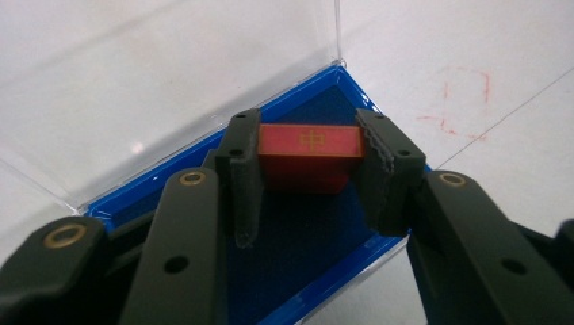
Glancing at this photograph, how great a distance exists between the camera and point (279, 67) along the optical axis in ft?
0.542

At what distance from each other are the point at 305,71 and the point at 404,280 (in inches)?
4.60

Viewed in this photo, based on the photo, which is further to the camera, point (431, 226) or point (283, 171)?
point (283, 171)

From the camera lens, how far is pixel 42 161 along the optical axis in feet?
0.466

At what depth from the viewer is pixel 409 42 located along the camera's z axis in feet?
0.568

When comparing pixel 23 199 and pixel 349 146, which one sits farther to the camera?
pixel 23 199

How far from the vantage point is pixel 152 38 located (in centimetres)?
17.0

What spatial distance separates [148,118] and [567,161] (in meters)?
0.217

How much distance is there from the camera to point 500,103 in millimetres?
160

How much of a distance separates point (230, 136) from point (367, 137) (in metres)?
0.044

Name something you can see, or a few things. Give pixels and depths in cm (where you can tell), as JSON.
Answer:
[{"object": "box", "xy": [318, 271], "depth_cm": 11.4}, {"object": "red block", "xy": [307, 159], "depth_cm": 9.7}, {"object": "clear lid", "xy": [168, 75]}]

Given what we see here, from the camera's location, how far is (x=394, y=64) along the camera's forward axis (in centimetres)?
16.7

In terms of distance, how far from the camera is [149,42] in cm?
16.9

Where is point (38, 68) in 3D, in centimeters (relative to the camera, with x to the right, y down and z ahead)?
(-13.7, -5.2, 16.0)

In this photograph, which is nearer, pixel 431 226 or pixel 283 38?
pixel 431 226

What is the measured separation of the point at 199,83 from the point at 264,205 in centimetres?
8.1

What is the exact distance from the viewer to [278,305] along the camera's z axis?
10.9cm

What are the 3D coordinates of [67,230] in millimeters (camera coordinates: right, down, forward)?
(-45, 14, 60)
